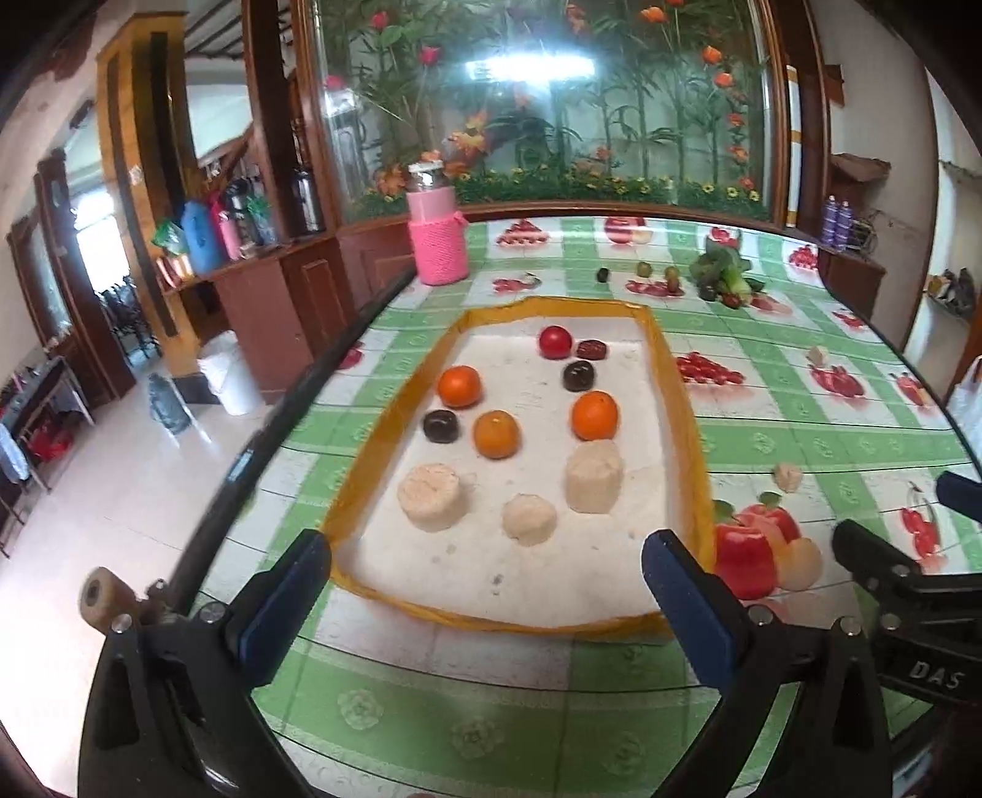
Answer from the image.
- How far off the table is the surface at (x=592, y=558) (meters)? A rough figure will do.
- It's 0.00 meters up.
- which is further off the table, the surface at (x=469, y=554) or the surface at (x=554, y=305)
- The surface at (x=554, y=305) is higher.
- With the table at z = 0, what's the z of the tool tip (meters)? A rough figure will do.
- I'd estimate 0.07 meters.
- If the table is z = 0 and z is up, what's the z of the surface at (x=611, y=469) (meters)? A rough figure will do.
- Its height is 0.03 meters.
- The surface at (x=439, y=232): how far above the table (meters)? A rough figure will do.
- Its height is 0.08 meters.
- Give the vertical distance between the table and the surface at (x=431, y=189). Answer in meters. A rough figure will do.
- It's 0.14 meters up.
